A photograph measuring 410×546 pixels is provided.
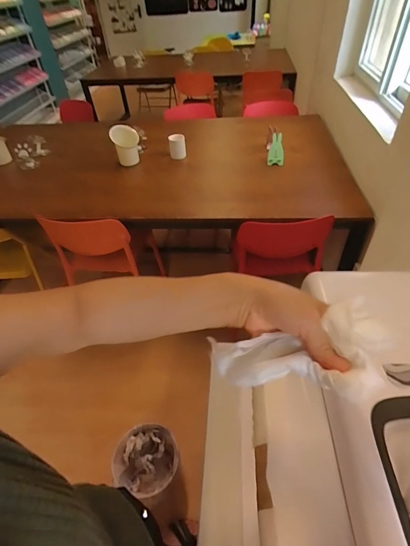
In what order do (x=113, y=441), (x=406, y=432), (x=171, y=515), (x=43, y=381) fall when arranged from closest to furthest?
(x=406, y=432) < (x=171, y=515) < (x=113, y=441) < (x=43, y=381)

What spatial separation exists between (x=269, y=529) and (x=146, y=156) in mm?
1629

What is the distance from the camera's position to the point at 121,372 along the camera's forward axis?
5.134 feet

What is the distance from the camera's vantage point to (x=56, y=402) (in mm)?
1527

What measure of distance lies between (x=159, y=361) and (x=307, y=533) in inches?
49.65

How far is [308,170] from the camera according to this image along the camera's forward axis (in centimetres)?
157.7

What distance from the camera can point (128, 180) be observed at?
1605 mm

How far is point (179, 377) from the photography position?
4.895ft

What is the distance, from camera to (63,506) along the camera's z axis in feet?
0.824

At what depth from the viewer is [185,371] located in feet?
4.899

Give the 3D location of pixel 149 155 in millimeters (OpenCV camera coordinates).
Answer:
(-295, -624, 1631)

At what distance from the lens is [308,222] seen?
1161 mm

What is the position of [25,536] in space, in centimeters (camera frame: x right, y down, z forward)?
(-12.5, 18.4, 21.5)

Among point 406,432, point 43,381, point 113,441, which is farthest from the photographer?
point 43,381

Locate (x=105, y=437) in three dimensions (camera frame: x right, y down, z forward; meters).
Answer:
(-0.461, 0.767, 1.434)

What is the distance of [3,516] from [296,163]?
67.20 inches

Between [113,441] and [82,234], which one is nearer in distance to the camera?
[82,234]

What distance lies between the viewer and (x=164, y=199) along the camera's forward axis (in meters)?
1.478

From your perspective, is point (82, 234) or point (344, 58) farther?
point (344, 58)

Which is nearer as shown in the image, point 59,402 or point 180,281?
point 180,281

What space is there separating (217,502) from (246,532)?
80 millimetres

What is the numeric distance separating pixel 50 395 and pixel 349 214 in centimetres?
163.5

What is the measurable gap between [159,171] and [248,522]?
144.4 centimetres
